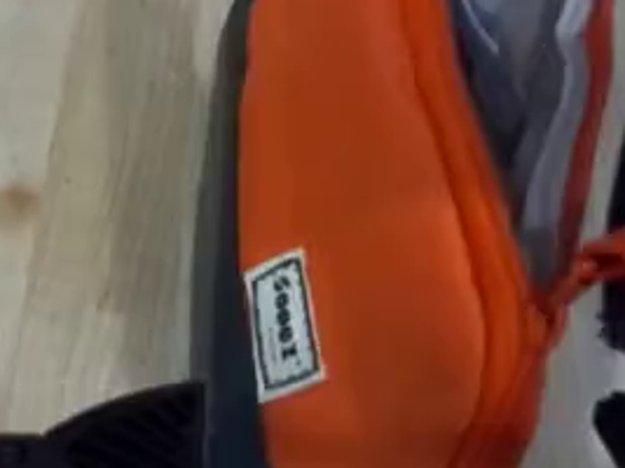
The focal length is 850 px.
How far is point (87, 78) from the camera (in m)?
0.29
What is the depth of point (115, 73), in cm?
29.9
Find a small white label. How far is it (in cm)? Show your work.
Location: (286, 347)
Endpoints: (270, 260), (293, 391)
Apparent span = √((293 − 270)² + (391 − 260)²) = 133 px
Actual span ≈ 3.6 cm
Distance from the camera = focal length × actual span ÷ apparent span = 850 × 3.6 ÷ 133 = 23.0 cm
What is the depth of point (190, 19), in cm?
31.7
